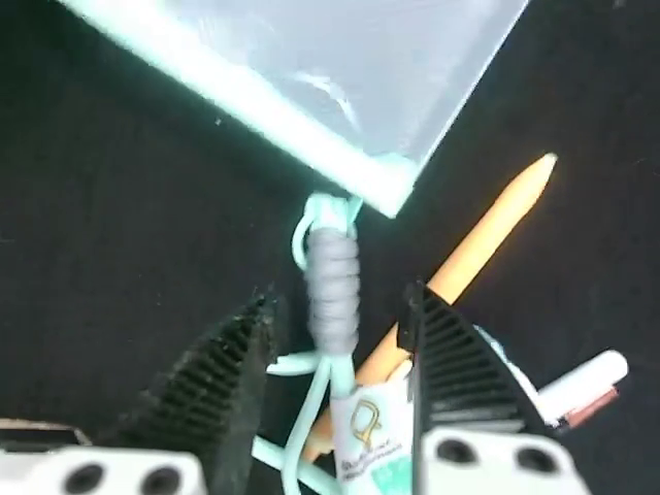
Has point column 126, row 317 got more than 8 centimetres of space between it and the camera? Answer yes or no.
yes
Between point column 218, row 399 and point column 343, row 409, what's the distance? Give it in cm. Roughly is fine. Tell me briefly.
Close to 8 centimetres.
Please report the distance between the lens and point column 394, row 24. Give it in cm. Roughly is fine. Tell me briefly.
The depth is 15 centimetres.
From this vantage point, how far off is point column 218, row 399? Give it in cm. Roughly is fine. Tell me briefly.
Depth: 9 centimetres.
In terms of depth, which comes first from the camera: point column 546, row 275 or point column 293, row 22? Tell me briefly.
The closer one is point column 293, row 22.
Estimate, in the real 3D scene, the distance from point column 546, row 275 to point column 623, row 104. Give it in cm. Roughly is fine. Tell me briefly.
approx 7 centimetres
Please tell me the depth of point column 623, row 104 as seen from the camera. Give it in cm. Roughly is fine. Tell me briefly.
The depth is 17 centimetres.
Kindly provide the distance between point column 394, row 24 and point column 293, row 22. Give it in cm. Roughly is fine. Tell me briefly.
~3 centimetres
